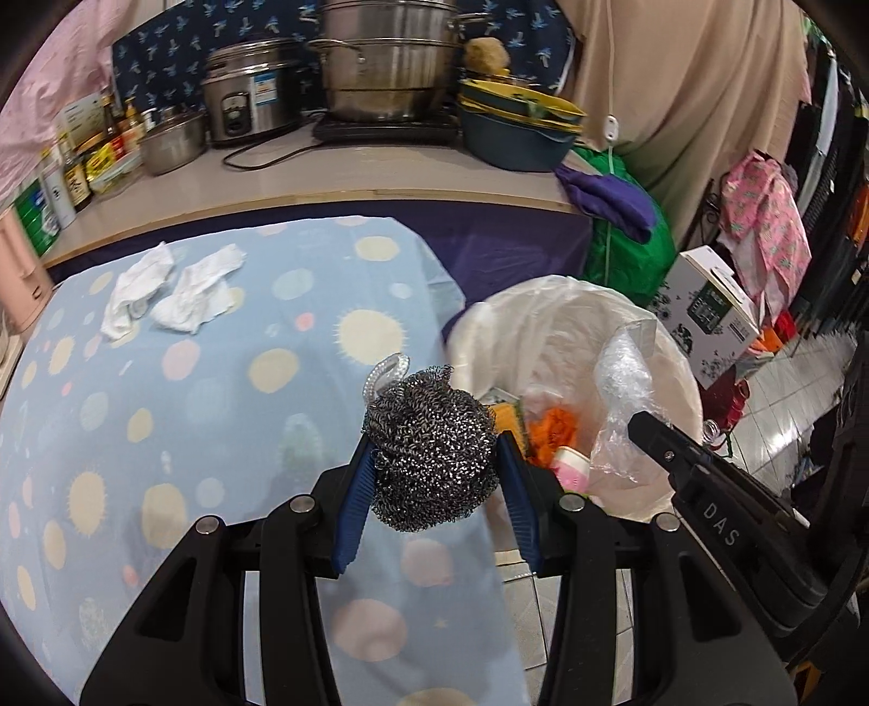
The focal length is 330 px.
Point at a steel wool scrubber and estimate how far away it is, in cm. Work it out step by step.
Position in the image: (433, 435)
Opposite edges: (375, 446), (495, 432)
Size in the image = √((495 − 375)² + (446 − 432)²) = 121 px
Physical size ≈ 4.0 cm
Distance from the camera = focal length × physical size / size in the image = 330 × 4.0 / 121 = 10.9 cm
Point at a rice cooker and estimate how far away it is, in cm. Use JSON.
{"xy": [251, 92], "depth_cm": 45.9}
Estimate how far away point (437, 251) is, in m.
0.616
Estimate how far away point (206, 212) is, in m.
0.378
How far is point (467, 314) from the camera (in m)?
0.288
